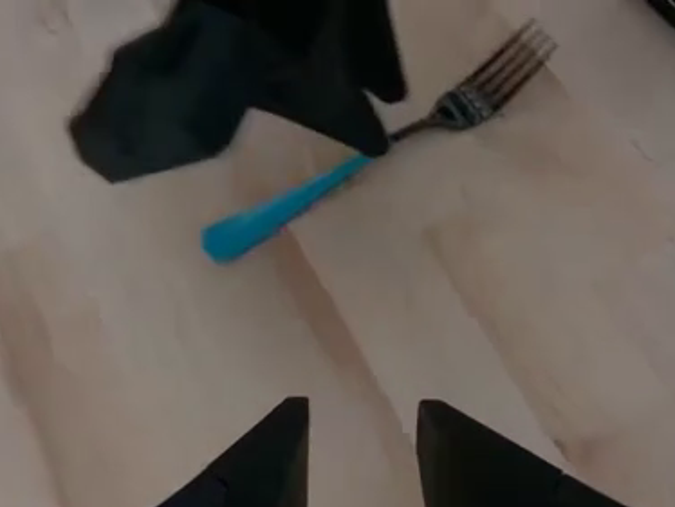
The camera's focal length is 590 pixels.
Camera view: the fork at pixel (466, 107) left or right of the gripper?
right
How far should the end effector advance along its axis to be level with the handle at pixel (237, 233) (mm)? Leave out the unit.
164
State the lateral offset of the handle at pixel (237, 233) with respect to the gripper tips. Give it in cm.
left 4.7
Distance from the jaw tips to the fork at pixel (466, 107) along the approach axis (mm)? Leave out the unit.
184
